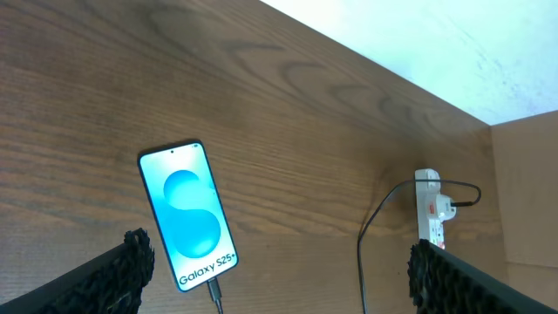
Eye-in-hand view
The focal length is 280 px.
(1) If you cropped inward from the left edge of this photo, which would be cut off first, the white adapter or the phone?
[A] the white adapter
[B] the phone
Solution: [B] the phone
(2) After rotating the picture a whole turn, is the white adapter on the left or right of the phone?
[A] left
[B] right
Solution: [B] right
